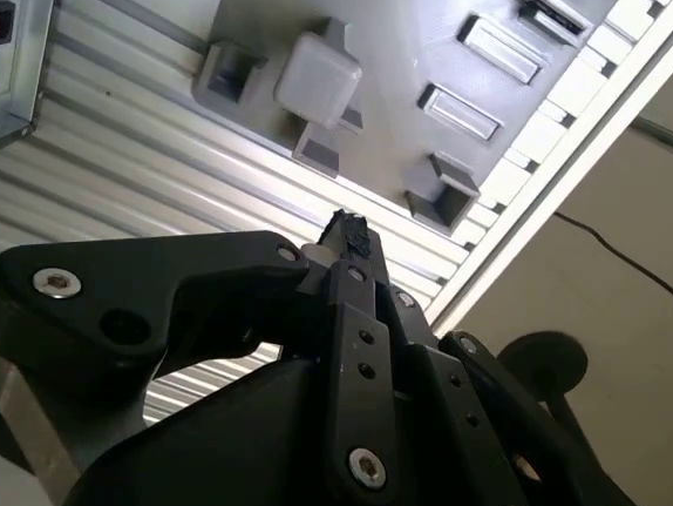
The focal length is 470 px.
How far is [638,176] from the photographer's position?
1201mm

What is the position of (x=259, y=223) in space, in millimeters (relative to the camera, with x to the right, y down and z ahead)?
(-62, -24, 376)

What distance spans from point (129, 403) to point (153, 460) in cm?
1.6

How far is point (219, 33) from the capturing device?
0.983ft

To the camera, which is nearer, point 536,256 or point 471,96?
point 471,96

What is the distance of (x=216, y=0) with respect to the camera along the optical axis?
294mm

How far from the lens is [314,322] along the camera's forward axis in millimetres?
108

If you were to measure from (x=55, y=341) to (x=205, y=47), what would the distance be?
0.956 ft

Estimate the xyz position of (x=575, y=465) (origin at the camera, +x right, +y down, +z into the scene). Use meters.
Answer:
(0.046, 0.040, 0.087)

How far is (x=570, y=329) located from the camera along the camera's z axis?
1.463 metres

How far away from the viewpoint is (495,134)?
0.321 metres

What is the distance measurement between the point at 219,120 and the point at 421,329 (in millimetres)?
269

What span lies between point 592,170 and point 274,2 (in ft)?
3.754

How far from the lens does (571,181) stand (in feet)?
1.167

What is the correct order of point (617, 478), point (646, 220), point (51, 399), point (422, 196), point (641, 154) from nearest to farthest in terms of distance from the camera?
point (51, 399) → point (422, 196) → point (641, 154) → point (646, 220) → point (617, 478)

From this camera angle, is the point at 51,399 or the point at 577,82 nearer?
the point at 51,399

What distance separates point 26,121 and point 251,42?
0.551ft

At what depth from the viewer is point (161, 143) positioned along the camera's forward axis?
342 millimetres

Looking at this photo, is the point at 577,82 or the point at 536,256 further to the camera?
the point at 536,256

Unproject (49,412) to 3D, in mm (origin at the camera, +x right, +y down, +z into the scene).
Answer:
(-39, 22, 63)

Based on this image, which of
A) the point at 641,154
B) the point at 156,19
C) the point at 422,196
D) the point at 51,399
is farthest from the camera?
the point at 641,154

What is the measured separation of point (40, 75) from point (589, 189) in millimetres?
1257

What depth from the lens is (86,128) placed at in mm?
336
